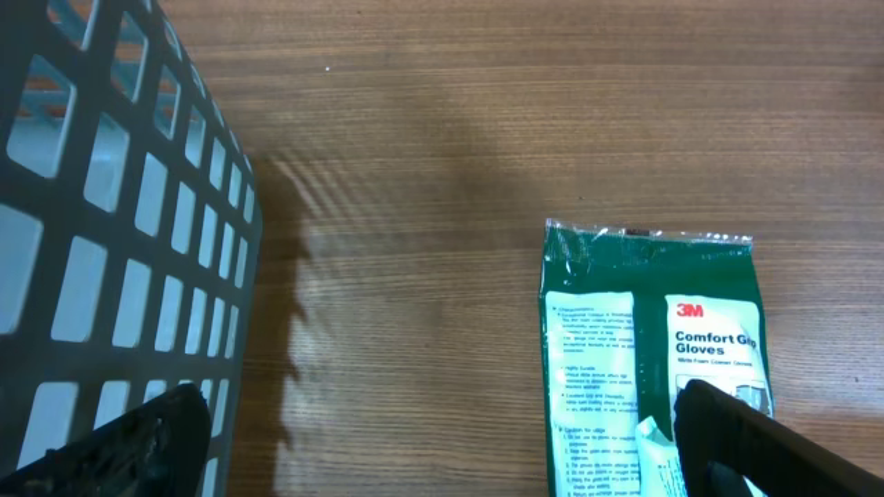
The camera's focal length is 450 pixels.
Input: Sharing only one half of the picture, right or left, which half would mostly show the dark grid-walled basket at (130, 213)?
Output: left
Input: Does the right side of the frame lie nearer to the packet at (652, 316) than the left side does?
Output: yes
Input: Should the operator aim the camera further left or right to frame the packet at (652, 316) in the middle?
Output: right
